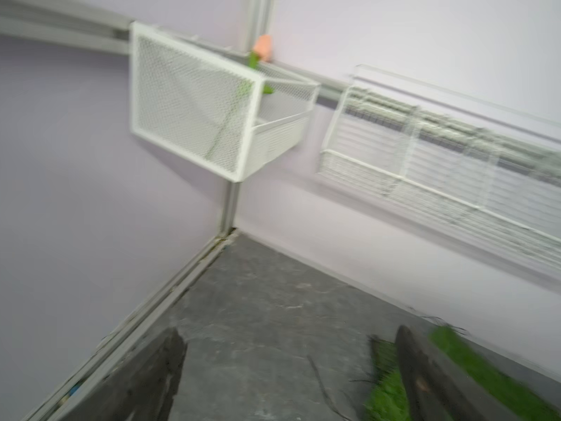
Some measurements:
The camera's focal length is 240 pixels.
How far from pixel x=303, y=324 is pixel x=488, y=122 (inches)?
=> Estimated: 19.1 in.
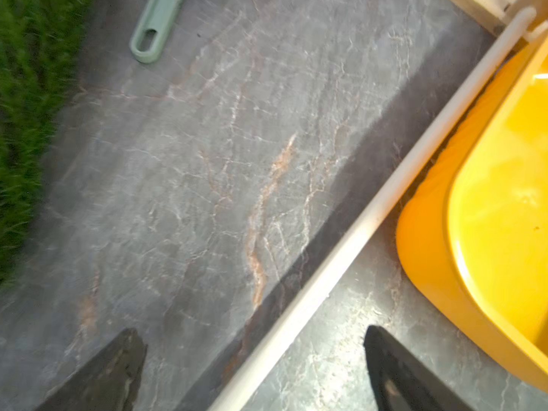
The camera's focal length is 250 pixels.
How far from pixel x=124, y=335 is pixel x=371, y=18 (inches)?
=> Estimated: 11.2 in.
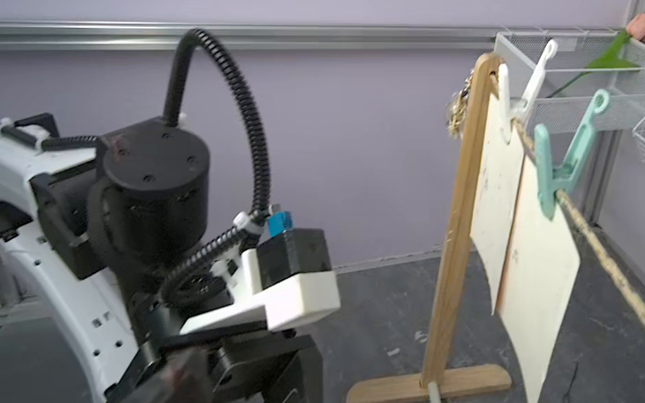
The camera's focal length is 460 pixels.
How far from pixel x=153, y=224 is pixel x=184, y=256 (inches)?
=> Estimated: 1.2 in.
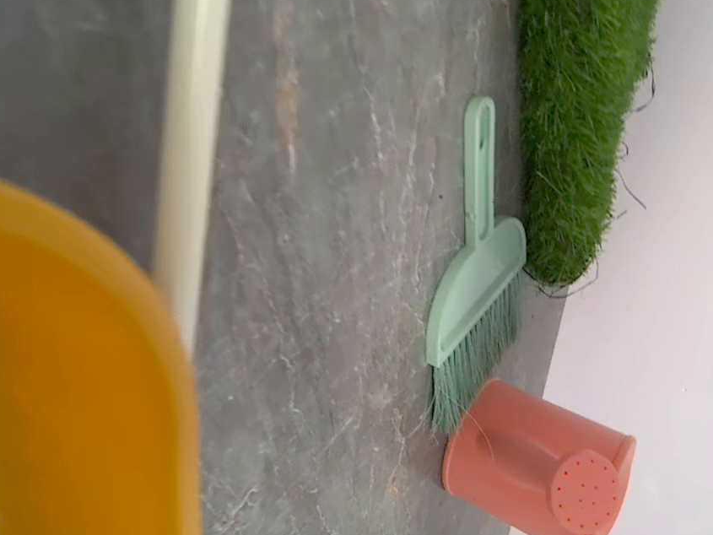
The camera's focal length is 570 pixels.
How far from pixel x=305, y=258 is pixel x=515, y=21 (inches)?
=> Estimated: 7.3 in.
